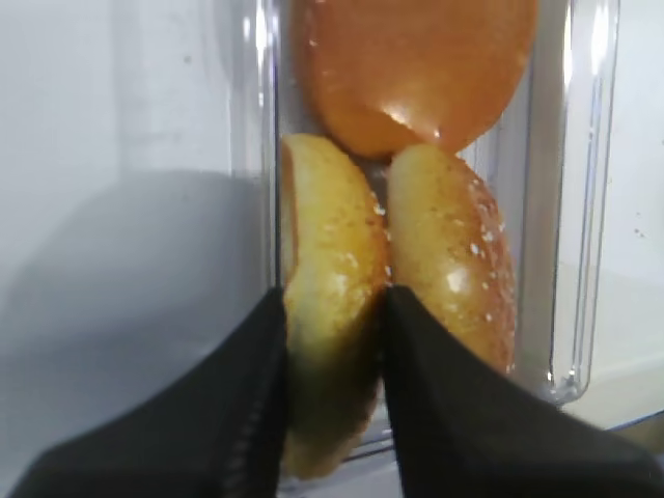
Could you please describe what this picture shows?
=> Dark, blurry gripper fingers reach over a clear plastic container holding glossy, golden-brown items that look like bread rolls.
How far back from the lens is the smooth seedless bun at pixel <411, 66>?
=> 6.9 inches
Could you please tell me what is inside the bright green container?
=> The container is clear, not green; it holds bun-like items.
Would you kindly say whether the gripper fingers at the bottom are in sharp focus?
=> No, they're blurry.
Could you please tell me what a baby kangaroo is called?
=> A baby kangaroo is called a joey.
